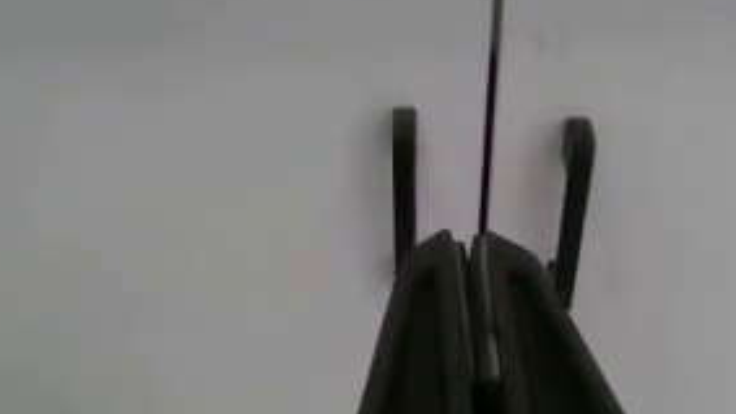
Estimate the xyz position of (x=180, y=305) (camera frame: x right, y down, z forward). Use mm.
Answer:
(-110, 59, 505)

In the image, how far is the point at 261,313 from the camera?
0.509 meters

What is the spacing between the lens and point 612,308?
1.671 ft

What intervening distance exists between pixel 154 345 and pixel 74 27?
19.9 cm

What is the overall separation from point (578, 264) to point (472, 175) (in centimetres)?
7.9

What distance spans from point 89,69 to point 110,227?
0.092m

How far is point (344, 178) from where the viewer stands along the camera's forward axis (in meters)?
0.459

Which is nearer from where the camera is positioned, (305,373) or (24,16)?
(24,16)

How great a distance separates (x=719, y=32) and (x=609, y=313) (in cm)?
18.1

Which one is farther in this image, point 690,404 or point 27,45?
point 690,404

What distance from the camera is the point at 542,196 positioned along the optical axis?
467 mm

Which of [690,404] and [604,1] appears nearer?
[604,1]

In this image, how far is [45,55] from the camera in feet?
1.382

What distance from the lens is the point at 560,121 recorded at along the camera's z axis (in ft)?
1.450

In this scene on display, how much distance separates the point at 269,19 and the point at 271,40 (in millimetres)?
10

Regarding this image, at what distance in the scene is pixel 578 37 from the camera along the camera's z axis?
1.366 feet

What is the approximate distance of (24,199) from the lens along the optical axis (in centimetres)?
46.6

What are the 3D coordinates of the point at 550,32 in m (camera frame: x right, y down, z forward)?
(0.088, -0.083, 0.416)

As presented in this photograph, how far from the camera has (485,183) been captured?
470 millimetres

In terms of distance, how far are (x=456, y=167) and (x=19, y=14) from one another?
222 millimetres

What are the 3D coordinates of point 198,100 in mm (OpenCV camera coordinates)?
(-83, -51, 434)
